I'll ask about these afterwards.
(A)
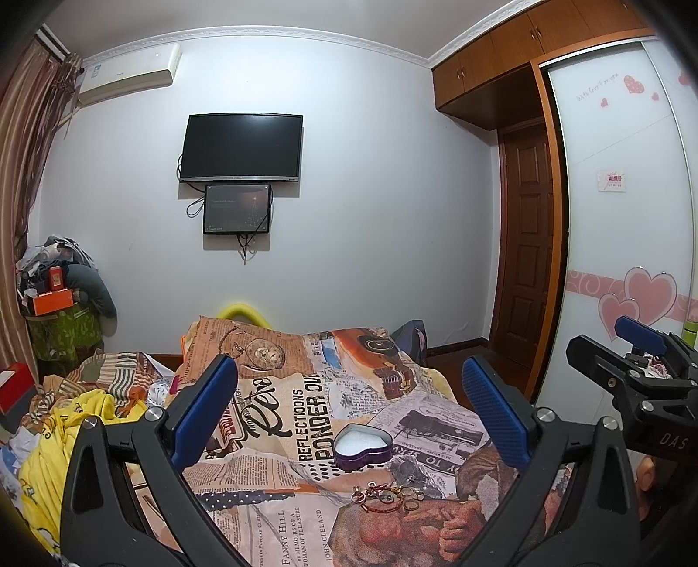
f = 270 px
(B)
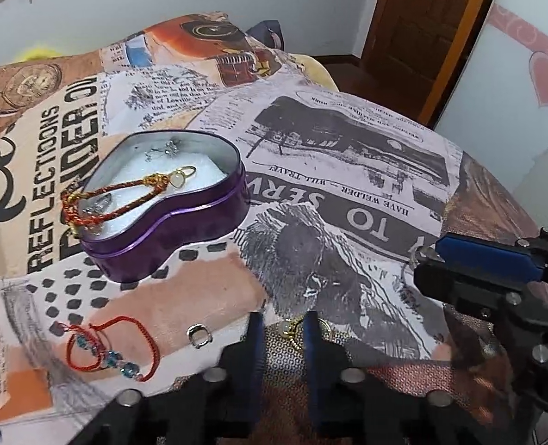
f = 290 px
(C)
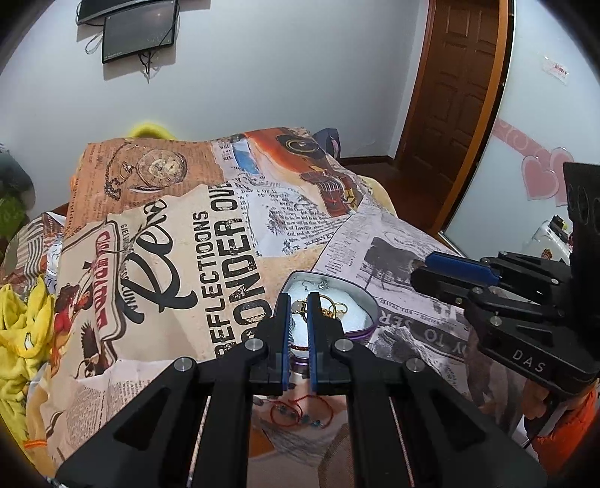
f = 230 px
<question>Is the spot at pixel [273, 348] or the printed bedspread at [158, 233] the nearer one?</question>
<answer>The spot at pixel [273, 348]</answer>
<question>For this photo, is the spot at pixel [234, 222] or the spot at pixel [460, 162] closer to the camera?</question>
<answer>The spot at pixel [234, 222]</answer>
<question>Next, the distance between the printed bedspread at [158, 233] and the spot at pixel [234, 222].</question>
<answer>0.11 meters</answer>
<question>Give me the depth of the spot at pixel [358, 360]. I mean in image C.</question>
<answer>0.07 meters</answer>
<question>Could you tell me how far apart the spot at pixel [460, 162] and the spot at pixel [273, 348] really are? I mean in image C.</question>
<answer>1.99 meters</answer>
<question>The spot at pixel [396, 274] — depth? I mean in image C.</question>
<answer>0.28 meters</answer>
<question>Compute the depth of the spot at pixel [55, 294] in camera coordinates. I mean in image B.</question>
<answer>0.13 meters</answer>
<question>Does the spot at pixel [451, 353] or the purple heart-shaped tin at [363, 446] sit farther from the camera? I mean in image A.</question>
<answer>The spot at pixel [451, 353]</answer>
